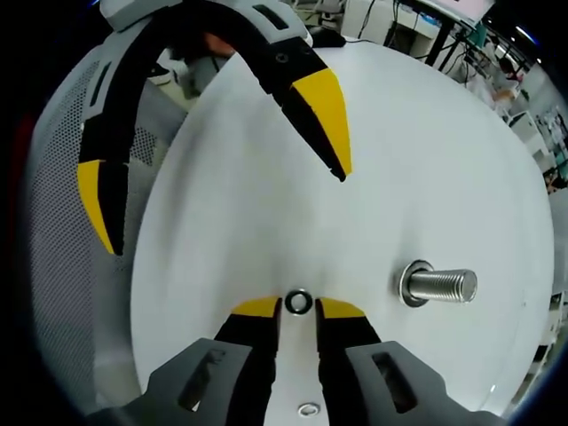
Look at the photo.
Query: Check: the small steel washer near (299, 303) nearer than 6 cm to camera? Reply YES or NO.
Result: NO
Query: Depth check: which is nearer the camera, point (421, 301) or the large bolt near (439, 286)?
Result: large bolt near (439, 286)
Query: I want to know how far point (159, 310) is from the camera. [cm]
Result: 11.7
